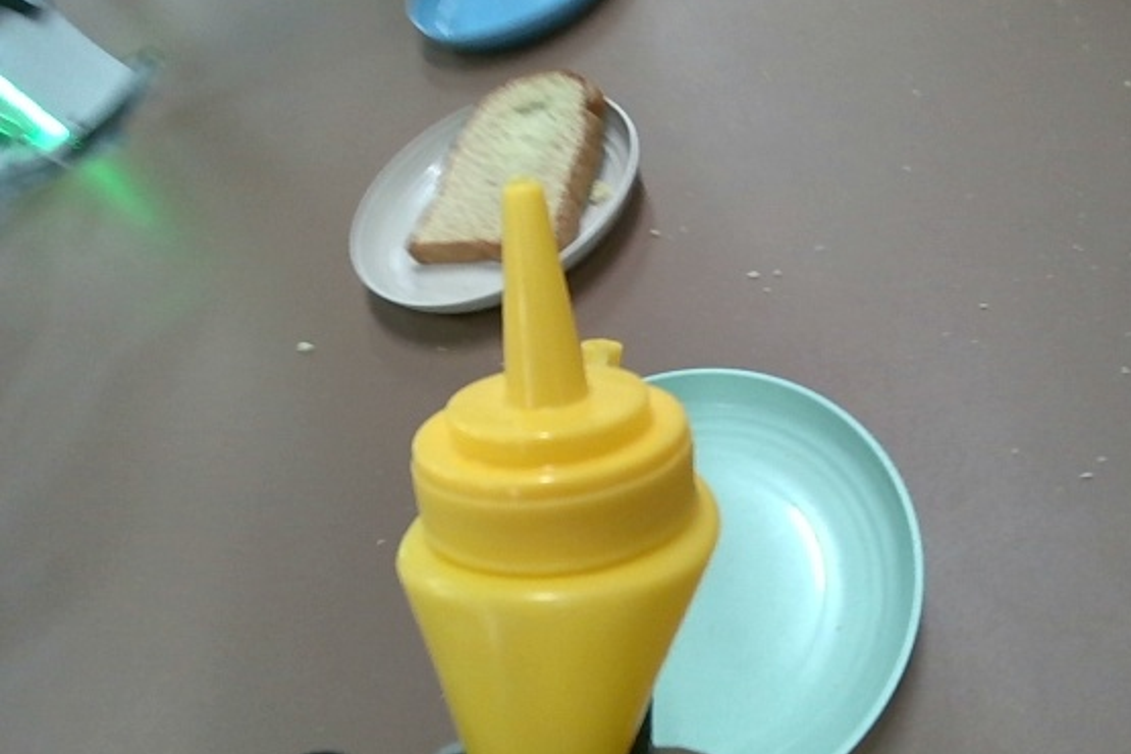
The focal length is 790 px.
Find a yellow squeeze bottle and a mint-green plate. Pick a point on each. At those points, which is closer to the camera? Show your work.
Yellow squeeze bottle: pixel (555, 551), depth ≈ 9.1 cm
Mint-green plate: pixel (785, 663), depth ≈ 30.7 cm
Depths: 9.1 < 30.7
Closer to the camera: yellow squeeze bottle
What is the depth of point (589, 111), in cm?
50.5
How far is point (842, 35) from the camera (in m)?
0.529
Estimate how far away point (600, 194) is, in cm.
49.3
